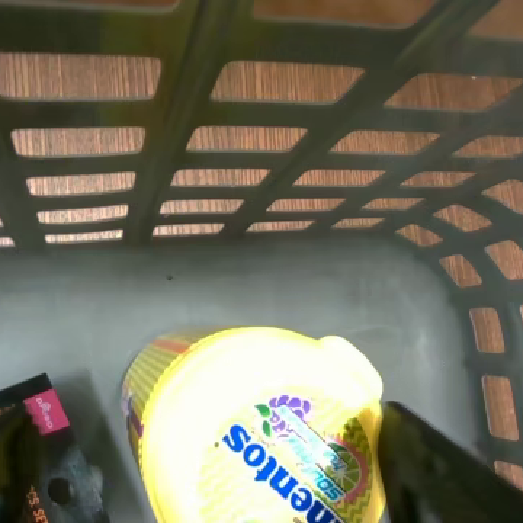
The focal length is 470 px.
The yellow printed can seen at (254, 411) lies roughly 0.012 meters from the fingertips.
